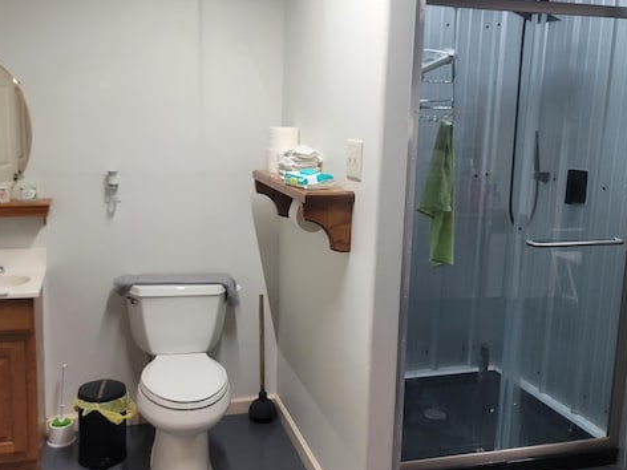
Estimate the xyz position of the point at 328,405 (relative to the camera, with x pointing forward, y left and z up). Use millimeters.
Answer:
(2466, -58, -680)

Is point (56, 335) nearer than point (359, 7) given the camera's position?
No

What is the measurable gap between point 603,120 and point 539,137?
0.27 meters

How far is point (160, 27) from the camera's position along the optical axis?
2681mm

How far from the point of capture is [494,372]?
316 cm

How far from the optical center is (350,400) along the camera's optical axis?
225cm

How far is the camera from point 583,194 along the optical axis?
2.84 meters

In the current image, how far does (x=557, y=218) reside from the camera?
9.53 ft

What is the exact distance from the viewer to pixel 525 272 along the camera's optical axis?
10.0 feet

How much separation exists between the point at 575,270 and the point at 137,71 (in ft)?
7.23

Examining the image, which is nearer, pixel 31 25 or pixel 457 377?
pixel 31 25

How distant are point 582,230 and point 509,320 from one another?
573mm

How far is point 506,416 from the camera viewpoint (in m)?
2.98

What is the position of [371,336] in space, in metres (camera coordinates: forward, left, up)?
(2.08, -0.19, -0.34)

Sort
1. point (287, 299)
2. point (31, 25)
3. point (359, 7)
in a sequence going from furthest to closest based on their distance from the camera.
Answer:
point (287, 299) → point (31, 25) → point (359, 7)

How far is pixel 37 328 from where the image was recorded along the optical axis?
8.39ft

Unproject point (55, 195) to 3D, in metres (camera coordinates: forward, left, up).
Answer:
(2.66, 1.17, 0.18)

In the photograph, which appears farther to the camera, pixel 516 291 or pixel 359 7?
pixel 516 291

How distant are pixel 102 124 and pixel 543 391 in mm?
2441

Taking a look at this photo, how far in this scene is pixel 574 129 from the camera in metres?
2.81

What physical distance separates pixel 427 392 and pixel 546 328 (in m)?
0.66

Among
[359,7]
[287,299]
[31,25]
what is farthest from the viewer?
[287,299]

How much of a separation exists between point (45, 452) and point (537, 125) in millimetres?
2706
